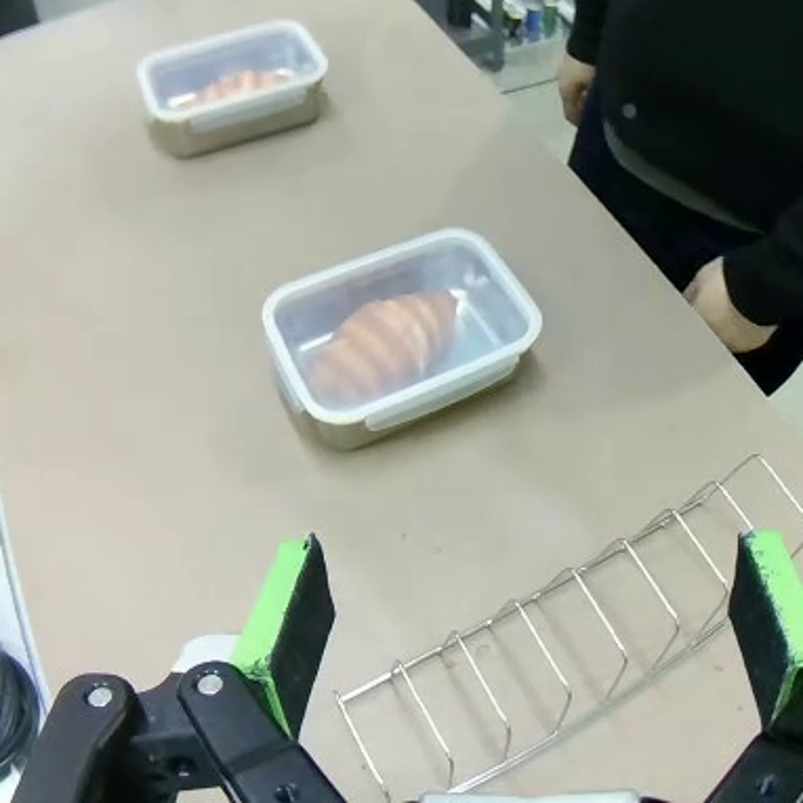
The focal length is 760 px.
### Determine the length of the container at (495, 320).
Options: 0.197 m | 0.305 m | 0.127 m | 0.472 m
0.197 m

